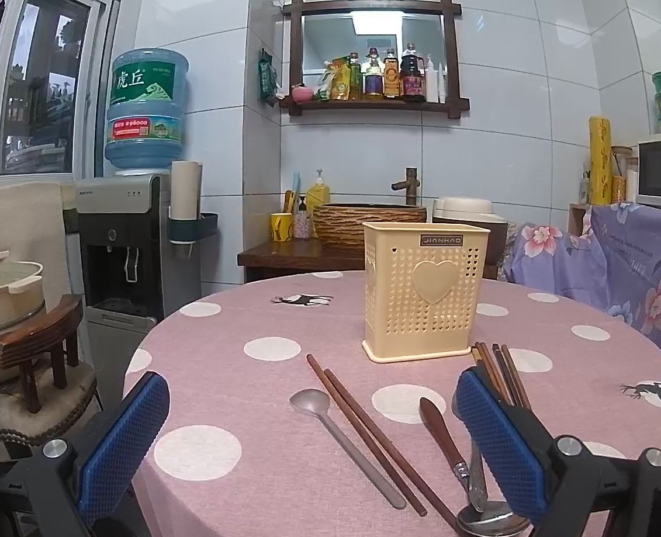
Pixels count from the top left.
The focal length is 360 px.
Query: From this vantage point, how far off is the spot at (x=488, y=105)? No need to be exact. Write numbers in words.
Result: one hundred thirty centimetres
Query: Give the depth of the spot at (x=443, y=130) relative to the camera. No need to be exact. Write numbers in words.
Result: one hundred thirty-six centimetres
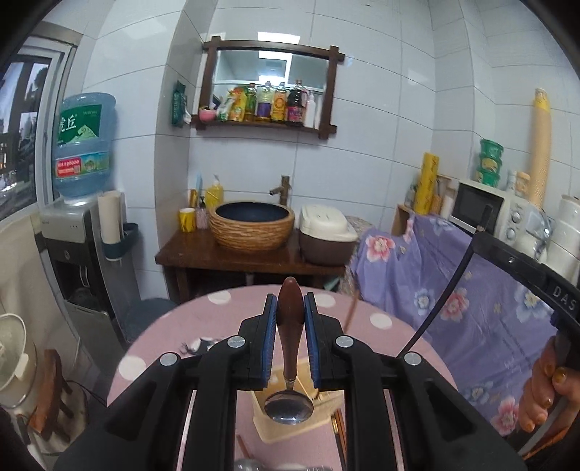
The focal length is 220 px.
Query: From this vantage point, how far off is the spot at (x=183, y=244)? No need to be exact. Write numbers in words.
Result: ninety-two centimetres
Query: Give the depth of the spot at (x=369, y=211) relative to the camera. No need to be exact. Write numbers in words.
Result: one hundred thirty-two centimetres
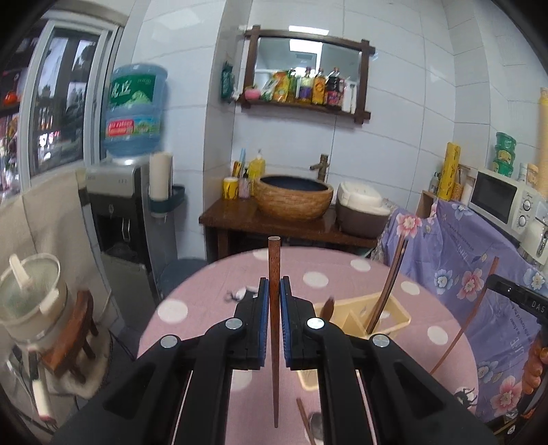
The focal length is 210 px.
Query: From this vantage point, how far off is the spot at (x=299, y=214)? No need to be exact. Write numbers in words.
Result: eighty-nine centimetres
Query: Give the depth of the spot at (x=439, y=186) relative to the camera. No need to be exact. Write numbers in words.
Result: ninety-eight centimetres
